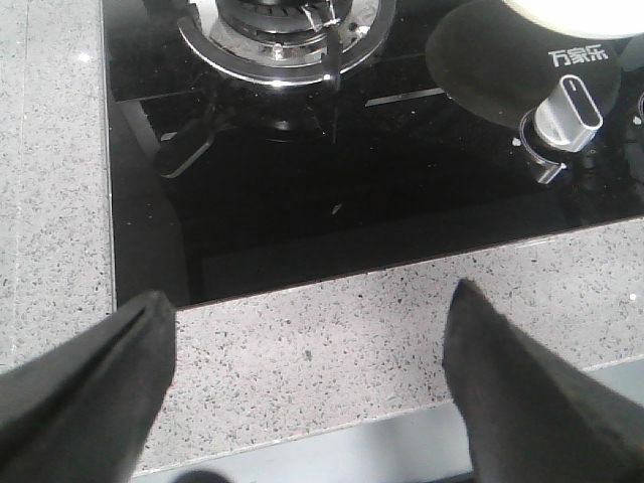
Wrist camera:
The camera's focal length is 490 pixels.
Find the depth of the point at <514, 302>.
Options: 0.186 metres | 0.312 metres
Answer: 0.312 metres
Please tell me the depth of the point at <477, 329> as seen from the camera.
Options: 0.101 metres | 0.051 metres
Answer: 0.101 metres
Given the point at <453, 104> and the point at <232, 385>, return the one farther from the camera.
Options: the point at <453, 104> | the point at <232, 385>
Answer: the point at <453, 104>
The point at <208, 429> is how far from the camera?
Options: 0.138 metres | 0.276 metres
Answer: 0.276 metres
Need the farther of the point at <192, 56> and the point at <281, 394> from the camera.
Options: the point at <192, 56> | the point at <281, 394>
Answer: the point at <192, 56>
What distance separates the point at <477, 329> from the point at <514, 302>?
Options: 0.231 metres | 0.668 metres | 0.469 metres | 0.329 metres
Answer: 0.231 metres
